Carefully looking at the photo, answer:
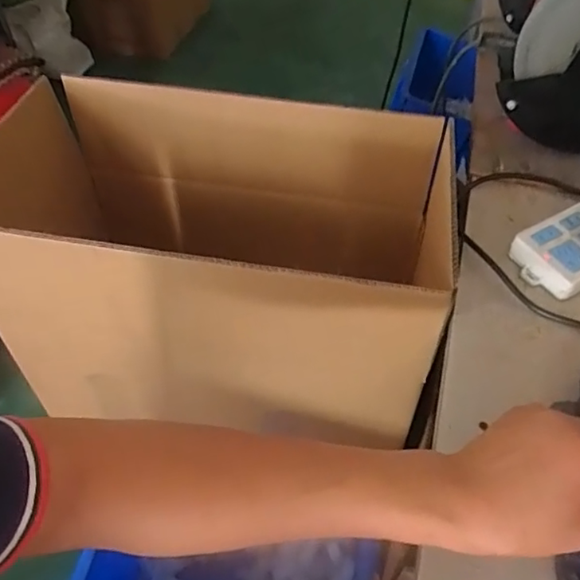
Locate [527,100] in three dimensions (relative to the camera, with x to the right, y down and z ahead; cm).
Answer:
(27.8, -22.2, 65.1)

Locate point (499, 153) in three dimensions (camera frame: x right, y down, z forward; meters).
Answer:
(0.261, -0.171, 0.693)

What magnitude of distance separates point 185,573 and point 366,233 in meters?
0.672

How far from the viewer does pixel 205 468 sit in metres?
0.335

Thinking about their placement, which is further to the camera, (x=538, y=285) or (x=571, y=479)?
(x=538, y=285)

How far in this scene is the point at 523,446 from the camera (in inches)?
12.69

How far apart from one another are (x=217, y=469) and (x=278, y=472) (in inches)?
1.40

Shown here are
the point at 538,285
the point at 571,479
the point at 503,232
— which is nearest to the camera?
the point at 571,479

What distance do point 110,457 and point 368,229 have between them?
0.619m

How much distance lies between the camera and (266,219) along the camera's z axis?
90.1cm

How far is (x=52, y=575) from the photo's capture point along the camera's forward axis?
38.88 inches

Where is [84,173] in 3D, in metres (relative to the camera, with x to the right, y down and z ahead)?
(-0.323, -0.185, 0.895)

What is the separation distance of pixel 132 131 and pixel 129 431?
579 mm

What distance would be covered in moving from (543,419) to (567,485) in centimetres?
4.1

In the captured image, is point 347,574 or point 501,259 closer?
point 501,259

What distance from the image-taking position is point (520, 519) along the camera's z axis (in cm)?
30.8

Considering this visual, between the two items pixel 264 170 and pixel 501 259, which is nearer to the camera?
pixel 501 259

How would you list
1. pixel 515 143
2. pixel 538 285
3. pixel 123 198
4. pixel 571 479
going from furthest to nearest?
pixel 123 198
pixel 515 143
pixel 538 285
pixel 571 479

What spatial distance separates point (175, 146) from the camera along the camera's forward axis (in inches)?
32.42

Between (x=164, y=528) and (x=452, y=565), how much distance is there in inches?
7.79

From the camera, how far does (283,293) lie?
549mm

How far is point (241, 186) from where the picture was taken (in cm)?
86.3

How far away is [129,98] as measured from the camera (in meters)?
0.767
